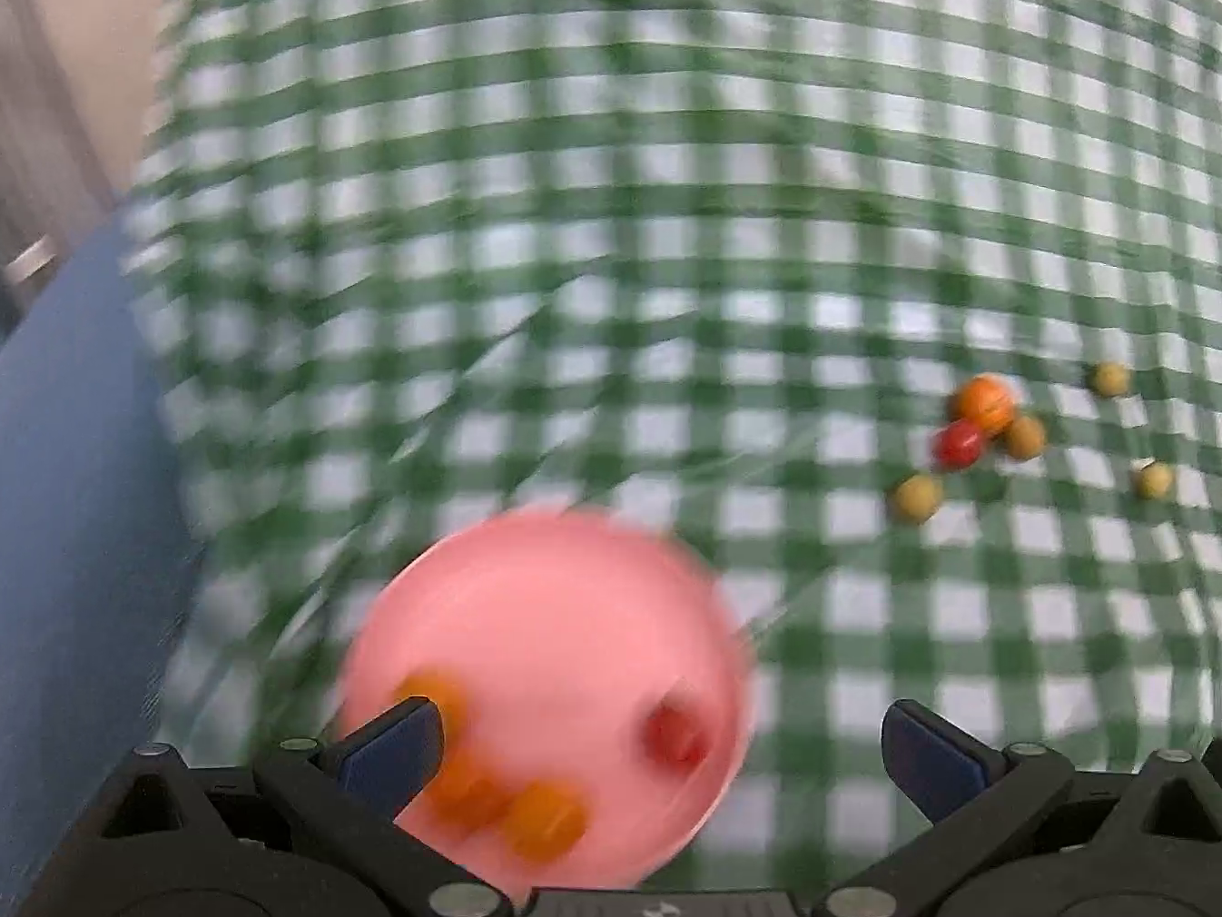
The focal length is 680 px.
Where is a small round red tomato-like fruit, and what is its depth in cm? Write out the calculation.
Pixel: (676, 739)
Edges: (646, 719), (704, 757)
Apparent span = sqrt((704 - 646)^2 + (757 - 719)^2) = 69 px
Actual span ≈ 3.2 cm
Distance from the camera = focal length * actual span / apparent span = 680 * 3.2 / 69 = 31.5 cm
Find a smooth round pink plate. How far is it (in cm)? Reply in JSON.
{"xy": [571, 621], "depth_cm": 34.5}
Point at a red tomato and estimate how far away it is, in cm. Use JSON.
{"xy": [959, 444], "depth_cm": 39.1}
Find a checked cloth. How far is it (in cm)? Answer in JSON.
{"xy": [672, 235], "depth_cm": 47.1}
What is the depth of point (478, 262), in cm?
45.8
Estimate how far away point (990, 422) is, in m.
0.395
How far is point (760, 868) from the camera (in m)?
0.285
